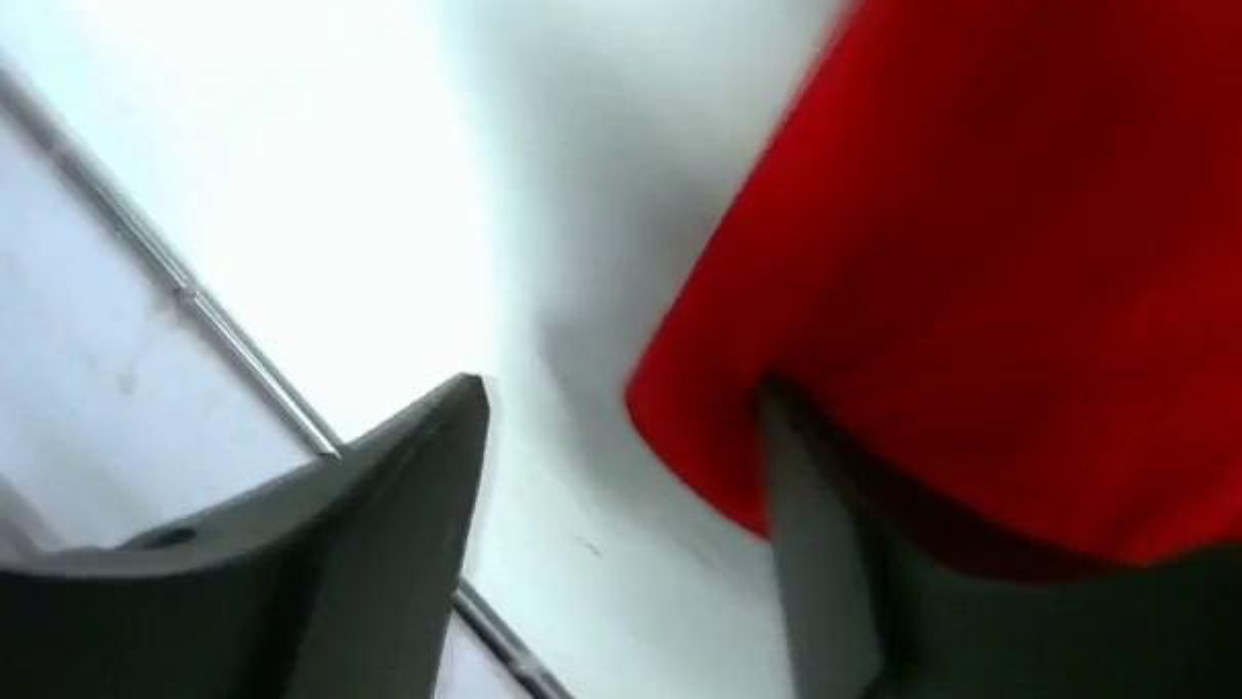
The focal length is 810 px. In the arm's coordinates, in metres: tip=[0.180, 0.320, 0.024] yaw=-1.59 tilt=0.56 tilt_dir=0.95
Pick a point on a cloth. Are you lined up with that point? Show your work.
Cloth: at (1013, 238)
Where the gripper would land: (649, 358)
Gap right in the image ≈ 0.058 m
Gap up in the image ≈ 0.042 m
Image right, in the arm's axes = (cos(yaw), sin(yaw)) = (cos(-1.59), sin(-1.59)) = (-0.019, -1.000)
Image up, in the arm's axes = (-sin(yaw), cos(yaw)) = (1.000, -0.019)
Move = gap right * image right + gap up * image up = 0.058 * (-0.019, -1.000) + 0.042 * (1.000, -0.019) = (0.041, -0.059) m
Goal = tip + move = (0.180, 0.320) + (0.041, -0.059) = (0.221, 0.261) m
Length of the move = sqrt(0.041^2 + (-0.059)^2) = 0.072 m
Lined up (within 0.02 m)? 0.072 >= 0.02, so no
